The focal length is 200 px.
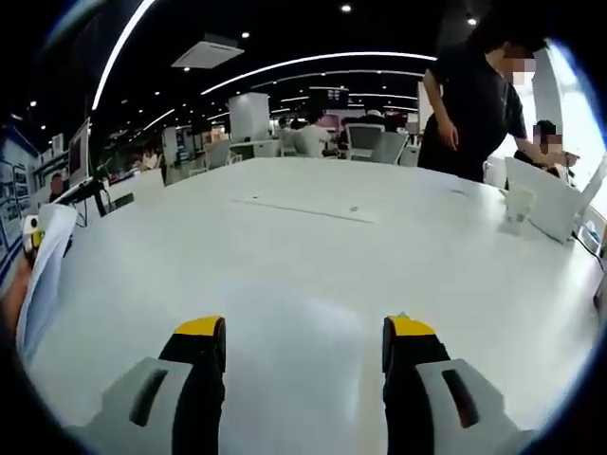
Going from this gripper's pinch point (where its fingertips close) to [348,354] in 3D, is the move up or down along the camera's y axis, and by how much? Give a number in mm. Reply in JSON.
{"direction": "down", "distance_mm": 25}

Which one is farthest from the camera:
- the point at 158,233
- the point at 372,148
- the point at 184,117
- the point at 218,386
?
the point at 184,117

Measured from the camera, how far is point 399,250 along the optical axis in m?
0.212

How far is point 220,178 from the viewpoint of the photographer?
628 mm

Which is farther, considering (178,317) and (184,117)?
(184,117)

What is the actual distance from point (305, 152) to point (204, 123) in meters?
4.010

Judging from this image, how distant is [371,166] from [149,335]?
77.6 cm

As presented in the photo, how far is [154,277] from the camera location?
0.180m

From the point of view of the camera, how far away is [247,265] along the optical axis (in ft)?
0.664

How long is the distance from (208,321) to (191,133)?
18.974ft

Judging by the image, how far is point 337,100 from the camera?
2.383 metres

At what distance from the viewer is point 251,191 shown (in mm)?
449

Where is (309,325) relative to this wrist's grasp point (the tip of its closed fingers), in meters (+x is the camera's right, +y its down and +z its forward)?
(-0.007, 0.014, 0.006)

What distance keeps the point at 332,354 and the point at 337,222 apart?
198 millimetres

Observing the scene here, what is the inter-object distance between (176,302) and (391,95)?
643.2cm

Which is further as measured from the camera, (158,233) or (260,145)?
(260,145)

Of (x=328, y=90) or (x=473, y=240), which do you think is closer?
(x=473, y=240)

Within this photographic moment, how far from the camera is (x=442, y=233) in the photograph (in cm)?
23.8

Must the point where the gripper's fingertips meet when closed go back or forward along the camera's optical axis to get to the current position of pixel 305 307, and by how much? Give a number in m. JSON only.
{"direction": "forward", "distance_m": 0.022}

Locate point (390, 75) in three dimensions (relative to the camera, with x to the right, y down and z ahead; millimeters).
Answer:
(2283, -4111, 3719)

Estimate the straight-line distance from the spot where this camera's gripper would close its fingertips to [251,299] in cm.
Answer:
6.4

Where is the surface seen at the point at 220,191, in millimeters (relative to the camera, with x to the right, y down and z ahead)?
(-217, -104, 483)

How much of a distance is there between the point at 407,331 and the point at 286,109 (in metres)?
6.095

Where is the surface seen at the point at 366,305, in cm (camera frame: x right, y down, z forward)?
(5.0, 6.0, 14.7)

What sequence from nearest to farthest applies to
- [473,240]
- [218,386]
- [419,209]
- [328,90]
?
[218,386], [473,240], [419,209], [328,90]

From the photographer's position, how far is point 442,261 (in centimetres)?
18.6

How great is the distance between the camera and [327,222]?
0.285m
